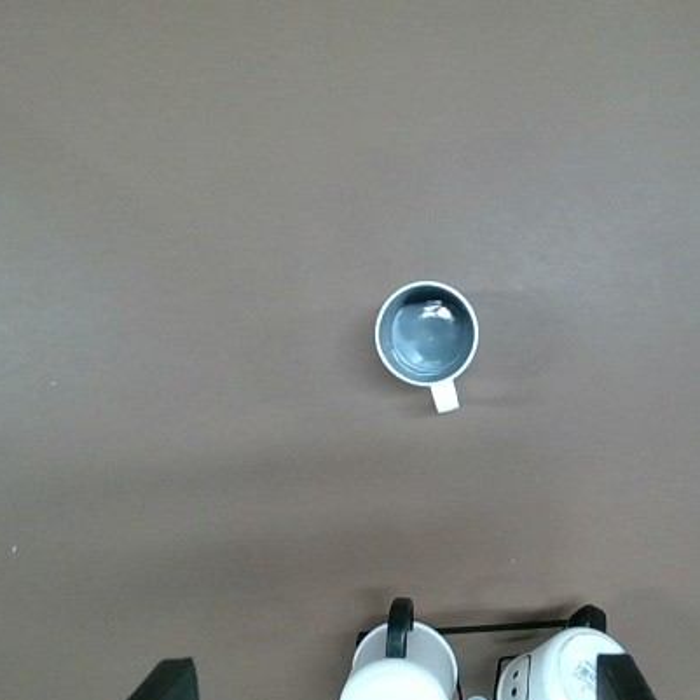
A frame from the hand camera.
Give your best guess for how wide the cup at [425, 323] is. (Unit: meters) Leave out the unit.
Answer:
0.085
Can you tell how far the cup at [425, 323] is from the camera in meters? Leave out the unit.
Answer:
0.597
